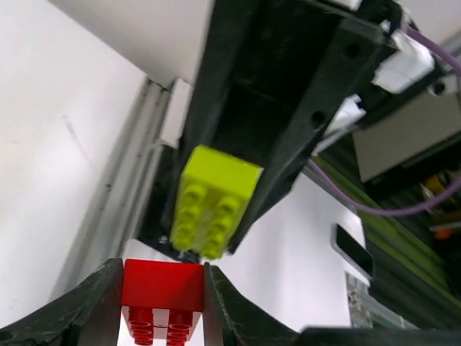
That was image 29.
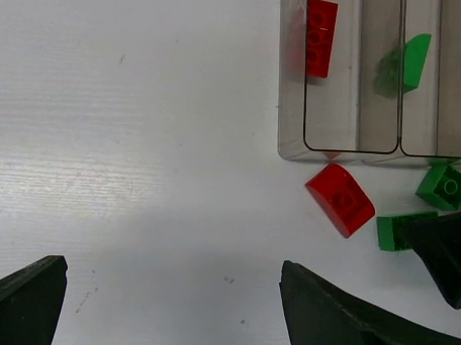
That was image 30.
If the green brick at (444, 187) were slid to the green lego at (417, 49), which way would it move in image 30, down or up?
Up.
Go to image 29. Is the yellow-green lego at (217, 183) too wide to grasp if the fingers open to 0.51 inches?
Yes.
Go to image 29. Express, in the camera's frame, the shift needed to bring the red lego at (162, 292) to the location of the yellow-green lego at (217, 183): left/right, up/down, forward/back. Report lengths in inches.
0.9 inches right, 1.7 inches up and 1.0 inches forward.
